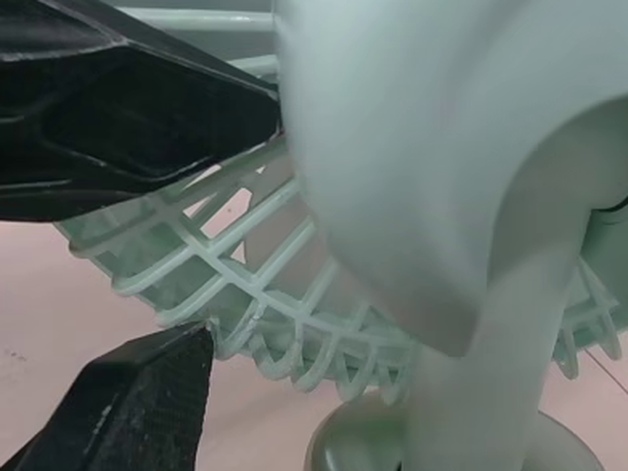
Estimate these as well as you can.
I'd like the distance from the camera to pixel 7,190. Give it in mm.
70 mm
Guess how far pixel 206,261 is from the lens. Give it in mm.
93 mm
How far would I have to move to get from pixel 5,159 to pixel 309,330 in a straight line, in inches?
1.9 in
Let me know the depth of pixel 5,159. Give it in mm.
69 mm
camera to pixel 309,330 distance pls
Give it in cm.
9.9 cm
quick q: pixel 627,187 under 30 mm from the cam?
no
